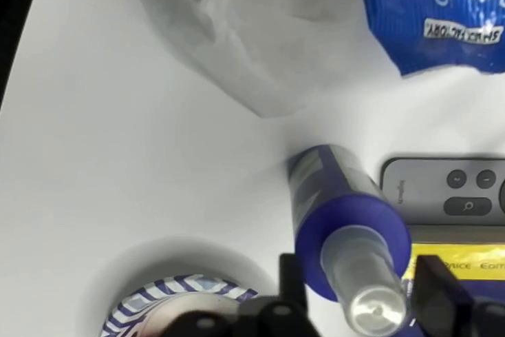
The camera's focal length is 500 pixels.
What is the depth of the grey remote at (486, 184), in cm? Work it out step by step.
Actual span ≈ 4.5 cm
Endpoints: (486, 158), (486, 225)
Span in the image = 225 - 158 = 67 px
Depth = focal length · actual span / span in the image = 500 · 4.5 / 67 = 33.6 cm
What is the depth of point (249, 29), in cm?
27.5
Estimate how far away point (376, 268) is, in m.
0.177
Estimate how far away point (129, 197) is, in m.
0.357
